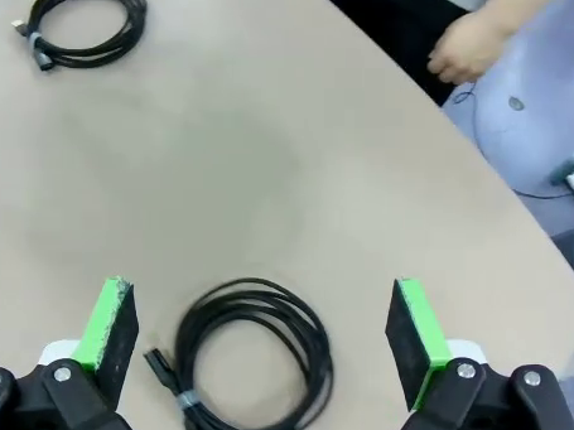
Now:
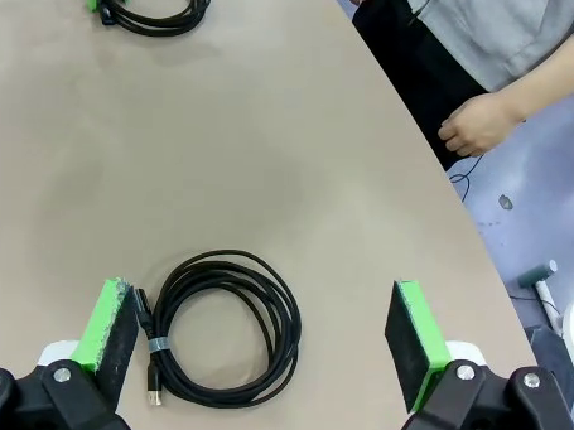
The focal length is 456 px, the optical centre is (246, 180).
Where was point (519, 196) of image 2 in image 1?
[527, 93]
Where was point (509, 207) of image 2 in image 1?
[520, 107]
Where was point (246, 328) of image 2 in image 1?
[274, 353]
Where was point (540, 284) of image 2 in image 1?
[571, 178]
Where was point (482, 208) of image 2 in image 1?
[494, 112]
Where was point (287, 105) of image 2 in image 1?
[257, 95]
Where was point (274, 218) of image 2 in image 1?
[275, 226]
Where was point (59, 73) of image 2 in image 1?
[14, 138]
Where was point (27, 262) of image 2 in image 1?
[38, 348]
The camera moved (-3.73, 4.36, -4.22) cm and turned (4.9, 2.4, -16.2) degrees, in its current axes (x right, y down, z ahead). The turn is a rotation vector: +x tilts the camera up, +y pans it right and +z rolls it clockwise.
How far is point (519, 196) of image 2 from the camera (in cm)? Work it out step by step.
Match in image 1: (527, 93)
Lens distortion: too large to triangulate
Depth by eye ≈ 185.2 cm
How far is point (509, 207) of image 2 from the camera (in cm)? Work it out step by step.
Match in image 1: (520, 107)
Lens distortion: too large to triangulate
Depth by eye ≈ 179.4 cm
